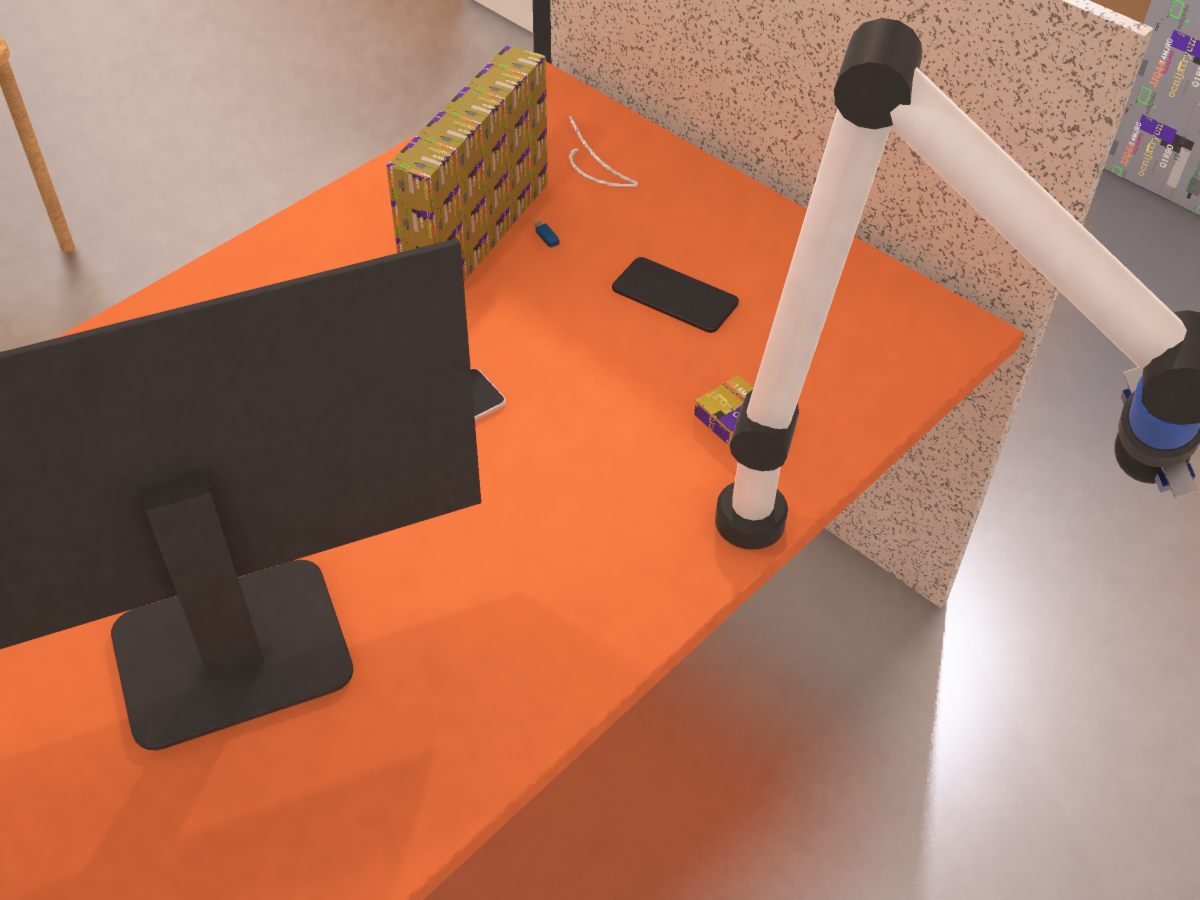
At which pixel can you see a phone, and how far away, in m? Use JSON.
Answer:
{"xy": [675, 294], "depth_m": 1.743}

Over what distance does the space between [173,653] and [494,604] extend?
328 mm

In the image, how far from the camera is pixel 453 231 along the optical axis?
1685 mm

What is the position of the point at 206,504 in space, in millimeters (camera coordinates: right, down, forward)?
(-340, 47, 1177)

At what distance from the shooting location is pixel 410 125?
3029mm

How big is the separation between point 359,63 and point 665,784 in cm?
195.2

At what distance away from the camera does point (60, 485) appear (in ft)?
3.714

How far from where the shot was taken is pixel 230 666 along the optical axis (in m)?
1.355

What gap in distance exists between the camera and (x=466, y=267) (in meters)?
1.756

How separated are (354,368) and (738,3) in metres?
0.895

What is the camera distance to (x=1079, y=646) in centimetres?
215.2

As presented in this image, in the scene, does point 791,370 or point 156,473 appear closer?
point 156,473

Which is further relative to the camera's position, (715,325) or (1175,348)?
(715,325)

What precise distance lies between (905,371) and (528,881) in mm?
867

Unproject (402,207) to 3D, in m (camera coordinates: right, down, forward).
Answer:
(-0.236, -0.290, 1.630)

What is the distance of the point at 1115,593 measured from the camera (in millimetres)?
2220

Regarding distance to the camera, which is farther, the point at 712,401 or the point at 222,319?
the point at 712,401

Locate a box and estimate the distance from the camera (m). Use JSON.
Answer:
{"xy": [475, 161], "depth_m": 1.671}

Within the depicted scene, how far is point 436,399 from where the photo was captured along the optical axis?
1.234 metres
